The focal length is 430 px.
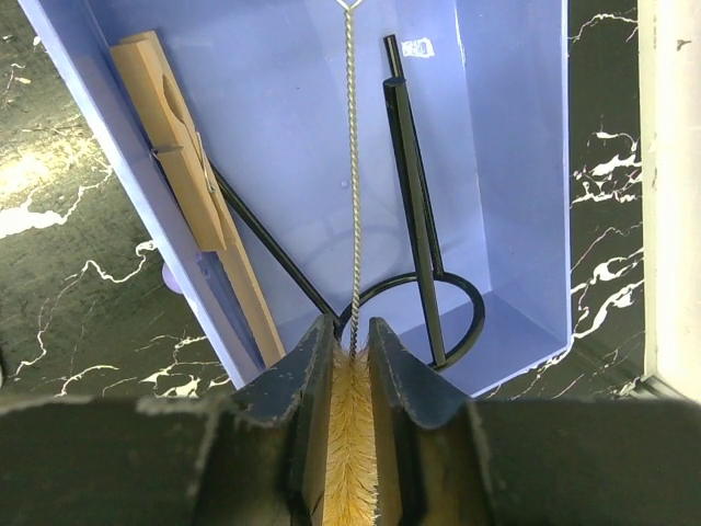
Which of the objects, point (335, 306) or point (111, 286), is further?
point (335, 306)

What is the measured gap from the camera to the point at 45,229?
188 mm

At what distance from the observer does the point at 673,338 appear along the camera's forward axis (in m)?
0.409

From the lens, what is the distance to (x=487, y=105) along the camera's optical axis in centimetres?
21.8

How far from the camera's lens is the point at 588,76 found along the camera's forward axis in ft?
0.850

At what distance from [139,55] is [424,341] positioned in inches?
8.17

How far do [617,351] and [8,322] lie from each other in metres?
0.450

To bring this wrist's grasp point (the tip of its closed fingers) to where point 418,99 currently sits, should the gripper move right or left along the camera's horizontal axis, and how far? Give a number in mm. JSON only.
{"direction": "right", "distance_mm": 35}

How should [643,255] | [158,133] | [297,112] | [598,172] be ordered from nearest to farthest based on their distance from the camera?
[158,133] < [297,112] < [598,172] < [643,255]

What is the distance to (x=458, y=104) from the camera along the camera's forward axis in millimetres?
230

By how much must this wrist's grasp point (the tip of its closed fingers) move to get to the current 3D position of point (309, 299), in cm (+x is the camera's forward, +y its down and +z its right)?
(9.6, -0.1, -2.4)

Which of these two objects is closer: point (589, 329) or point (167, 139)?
point (167, 139)

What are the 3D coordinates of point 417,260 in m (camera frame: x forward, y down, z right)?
(0.147, -0.003, 0.022)

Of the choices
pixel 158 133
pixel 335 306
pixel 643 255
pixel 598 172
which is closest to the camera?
pixel 158 133

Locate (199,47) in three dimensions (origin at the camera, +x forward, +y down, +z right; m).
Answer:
(0.178, -0.092, -0.065)

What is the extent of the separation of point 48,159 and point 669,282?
1.483ft

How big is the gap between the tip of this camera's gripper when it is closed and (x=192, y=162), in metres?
0.094

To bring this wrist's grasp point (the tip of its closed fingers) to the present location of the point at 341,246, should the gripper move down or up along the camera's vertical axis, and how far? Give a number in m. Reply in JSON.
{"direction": "up", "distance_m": 0.031}

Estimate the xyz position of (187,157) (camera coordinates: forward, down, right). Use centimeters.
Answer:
(17.3, -4.5, -6.8)

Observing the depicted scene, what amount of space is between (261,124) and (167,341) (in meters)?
0.125

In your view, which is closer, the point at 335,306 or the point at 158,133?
the point at 158,133

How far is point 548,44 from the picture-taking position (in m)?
0.167

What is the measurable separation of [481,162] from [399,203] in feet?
0.174

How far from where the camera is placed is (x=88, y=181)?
18.7cm

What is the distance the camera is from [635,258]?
347mm

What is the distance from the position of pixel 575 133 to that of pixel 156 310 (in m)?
0.272

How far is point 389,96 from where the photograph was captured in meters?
0.109
